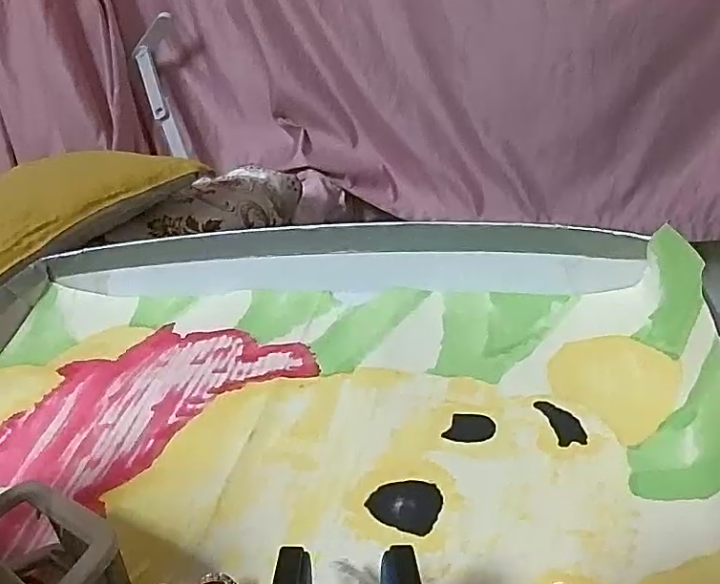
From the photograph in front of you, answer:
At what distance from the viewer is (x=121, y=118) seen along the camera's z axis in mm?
1300

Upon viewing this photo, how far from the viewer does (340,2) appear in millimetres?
1089

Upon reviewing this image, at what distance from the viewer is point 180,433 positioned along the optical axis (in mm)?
211

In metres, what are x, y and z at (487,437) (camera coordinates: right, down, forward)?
(0.043, 0.048, 0.189)

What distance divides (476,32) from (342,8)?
0.268 m

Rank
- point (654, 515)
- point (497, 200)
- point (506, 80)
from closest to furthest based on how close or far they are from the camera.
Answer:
point (654, 515) < point (506, 80) < point (497, 200)

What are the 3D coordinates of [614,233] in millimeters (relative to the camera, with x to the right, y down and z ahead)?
(115, -31, 250)

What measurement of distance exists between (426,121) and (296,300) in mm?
976

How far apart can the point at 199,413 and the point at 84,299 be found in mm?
154

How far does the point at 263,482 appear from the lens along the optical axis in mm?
183

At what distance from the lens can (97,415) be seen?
0.229 m

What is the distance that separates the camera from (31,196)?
646mm

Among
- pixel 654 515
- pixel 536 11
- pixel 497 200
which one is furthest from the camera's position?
pixel 497 200

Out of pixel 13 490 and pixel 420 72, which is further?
pixel 420 72

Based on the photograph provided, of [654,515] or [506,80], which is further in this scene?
[506,80]

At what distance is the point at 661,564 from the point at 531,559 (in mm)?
38

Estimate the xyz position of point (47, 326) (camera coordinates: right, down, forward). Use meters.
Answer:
(-0.181, 0.013, 0.307)

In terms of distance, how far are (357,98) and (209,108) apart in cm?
35.3

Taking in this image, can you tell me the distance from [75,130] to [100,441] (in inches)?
57.81

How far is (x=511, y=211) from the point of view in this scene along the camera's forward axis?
121.6cm

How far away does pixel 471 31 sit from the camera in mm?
1034

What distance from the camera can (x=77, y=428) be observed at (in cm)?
22.3

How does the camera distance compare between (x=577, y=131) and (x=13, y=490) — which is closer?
(x=13, y=490)
